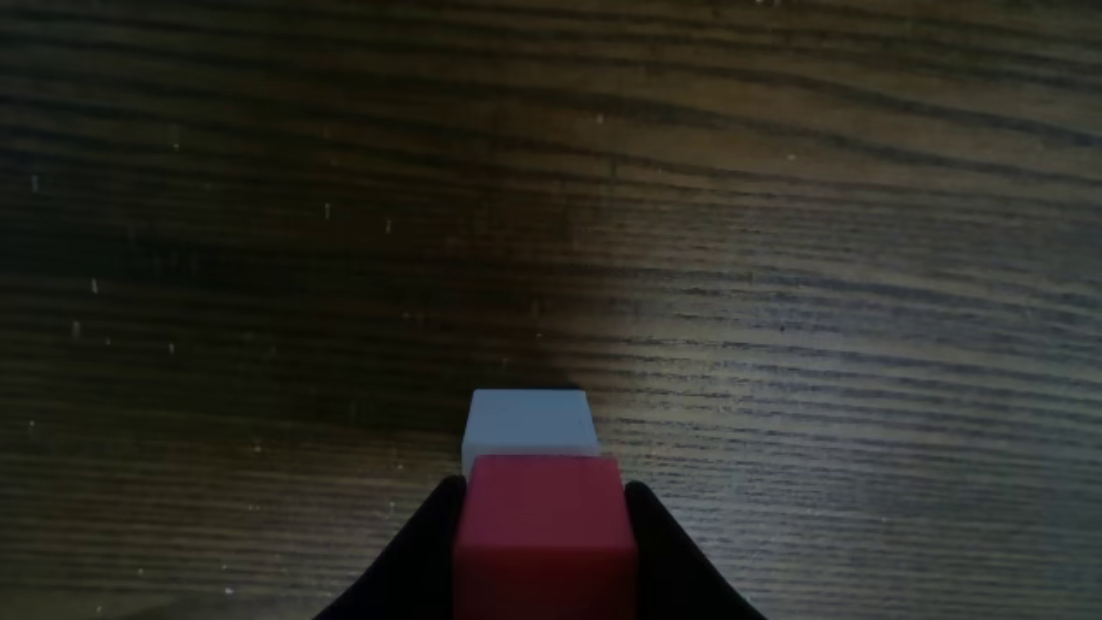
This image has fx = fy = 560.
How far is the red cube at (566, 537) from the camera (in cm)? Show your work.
True size ≈ 2.5 cm
Edge pixels: (457, 537), (632, 537)
Apparent size = 632 - 457 = 175 px
Depth = focal length × true size / apparent size = 560 × 2.5 / 175 = 8.0 cm
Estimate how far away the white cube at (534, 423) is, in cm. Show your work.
True size ≈ 2.6 cm
Edge pixels: (466, 434), (590, 414)
Apparent size = √((590 - 466)² + (434 - 414)²) = 126 px
Depth = focal length × true size / apparent size = 560 × 2.6 / 126 = 11.6 cm
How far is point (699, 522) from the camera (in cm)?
13.9
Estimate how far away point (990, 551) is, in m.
0.144
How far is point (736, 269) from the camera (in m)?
0.124
